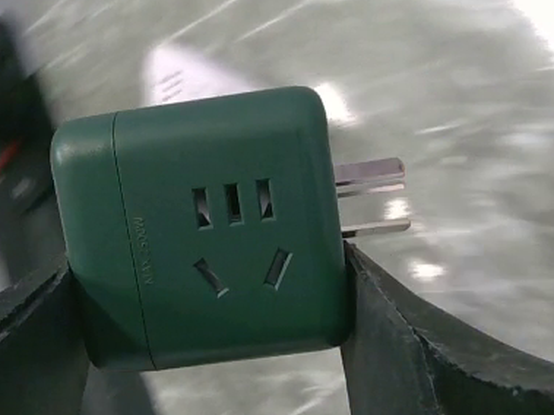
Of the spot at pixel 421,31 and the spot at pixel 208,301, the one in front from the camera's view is the spot at pixel 208,301.
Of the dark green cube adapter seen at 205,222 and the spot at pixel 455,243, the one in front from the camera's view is the dark green cube adapter seen at 205,222.
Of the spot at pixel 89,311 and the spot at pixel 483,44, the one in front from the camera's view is the spot at pixel 89,311.
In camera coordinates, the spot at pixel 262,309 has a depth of 11.8 centimeters.
